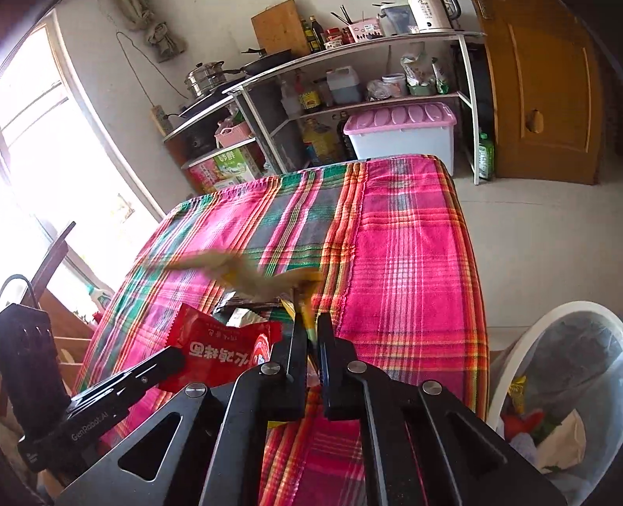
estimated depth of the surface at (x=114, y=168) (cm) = 105
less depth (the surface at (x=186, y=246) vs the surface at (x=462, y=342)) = surface at (x=462, y=342)
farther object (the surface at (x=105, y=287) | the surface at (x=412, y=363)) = surface at (x=105, y=287)
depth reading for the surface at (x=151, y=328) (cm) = 26
